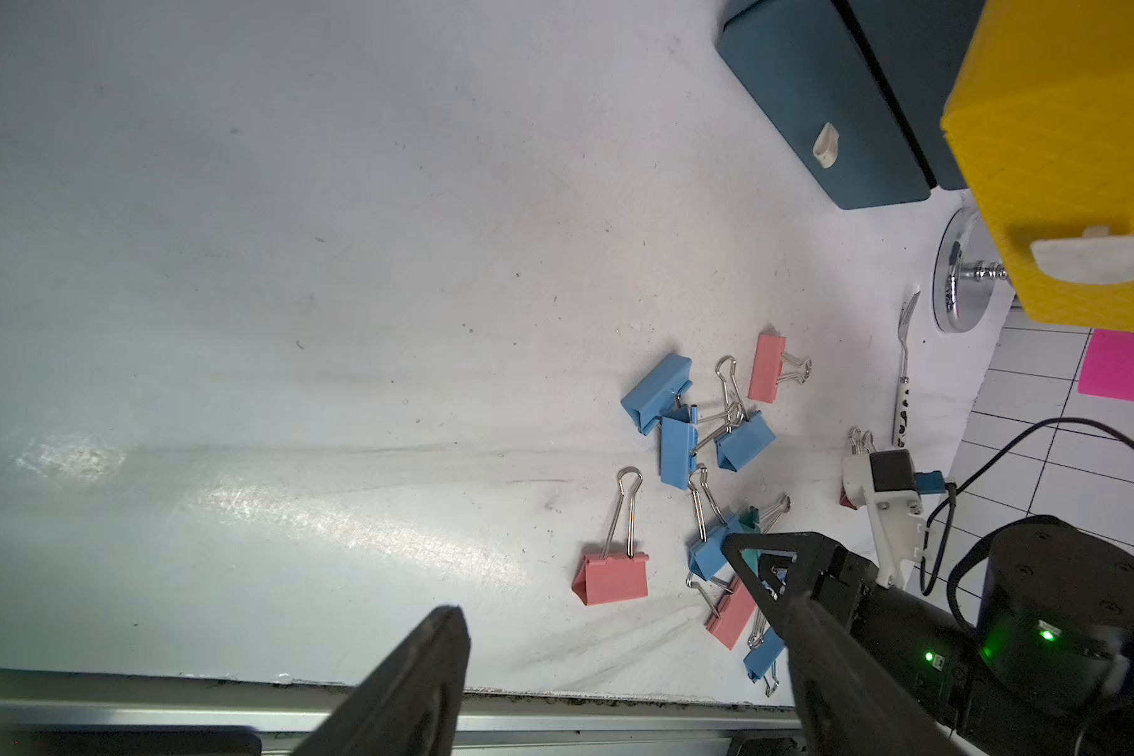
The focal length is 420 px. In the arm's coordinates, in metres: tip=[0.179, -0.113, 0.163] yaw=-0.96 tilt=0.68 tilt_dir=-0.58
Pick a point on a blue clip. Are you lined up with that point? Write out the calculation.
Blue clip: pixel (666, 382)
Going straight down, the gripper lands at: (434, 429)
Offset right in the picture ≈ 0.140 m
Offset up in the picture ≈ 0.006 m
Picture right, in the arm's axes = (cos(yaw), sin(yaw)) = (cos(-0.96), sin(-0.96)) = (0.574, -0.819)
Picture up, in the arm's axes = (-sin(yaw), cos(yaw)) = (0.819, 0.574)
Move = offset right * picture right + offset up * picture up = 0.140 * (0.574, -0.819) + 0.006 * (0.819, 0.574) = (0.085, -0.111) m
Target = tip + move = (0.179, -0.113) + (0.085, -0.111) = (0.264, -0.224) m
Length of the move = sqrt(0.085^2 + (-0.111)^2) = 0.140 m
Lined up (within 0.02 m)? 0.140 >= 0.02, so no
